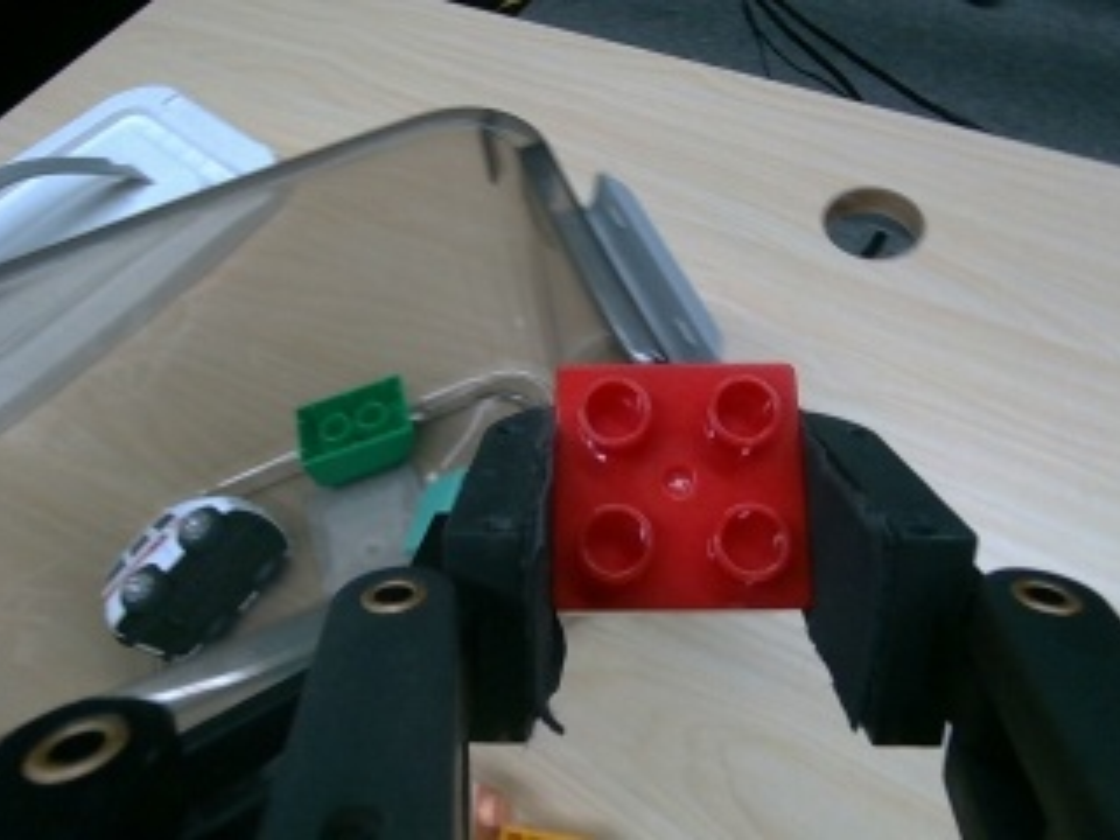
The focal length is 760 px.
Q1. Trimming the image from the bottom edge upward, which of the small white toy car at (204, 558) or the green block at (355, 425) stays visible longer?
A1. the green block

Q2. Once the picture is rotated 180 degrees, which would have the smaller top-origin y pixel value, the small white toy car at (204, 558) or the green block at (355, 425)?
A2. the small white toy car

